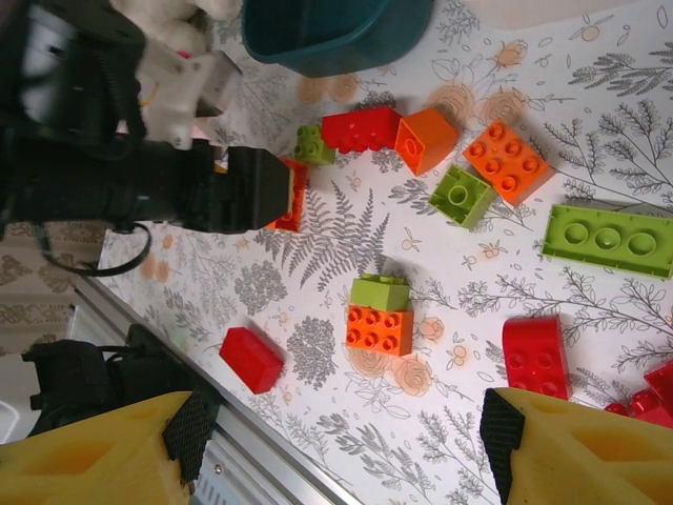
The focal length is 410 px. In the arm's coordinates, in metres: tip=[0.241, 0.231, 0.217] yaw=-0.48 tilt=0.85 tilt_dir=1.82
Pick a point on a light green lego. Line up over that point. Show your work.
Light green lego: pixel (374, 291)
Spot straight below the gripper: (534, 348)
Error right in the picture ≈ -0.100 m
Error up in the picture ≈ 0.038 m
Picture right, in the arm's axes = (cos(yaw), sin(yaw)) = (cos(-0.48), sin(-0.48)) = (0.887, -0.462)
Picture up, in the arm's axes = (-sin(yaw), cos(yaw)) = (0.462, 0.887)
Move = error right × picture right + error up × picture up = -0.100 × (0.887, -0.462) + 0.038 × (0.462, 0.887) = (-0.071, 0.080) m
Goal = tip + move = (0.241, 0.231) + (-0.071, 0.080) = (0.170, 0.311) m
Length of the move = √((-0.071)² + 0.080²) = 0.107 m
Lined up to begin with (within 0.02 m)? 0.107 ≥ 0.02, so no
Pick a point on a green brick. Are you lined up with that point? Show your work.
Green brick: pixel (620, 241)
Spot straight below the gripper: (534, 348)
Error right in the picture ≈ 0.049 m
Error up in the picture ≈ 0.058 m
Picture right, in the arm's axes = (cos(yaw), sin(yaw)) = (cos(-0.48), sin(-0.48)) = (0.887, -0.462)
Picture up, in the arm's axes = (-sin(yaw), cos(yaw)) = (0.462, 0.887)
Move = error right × picture right + error up × picture up = 0.049 × (0.887, -0.462) + 0.058 × (0.462, 0.887) = (0.070, 0.029) m
Goal = tip + move = (0.241, 0.231) + (0.070, 0.029) = (0.311, 0.260) m
Length of the move = √(0.070² + 0.029²) = 0.076 m
Lined up (within 0.02 m)? 0.076 ≥ 0.02, so no
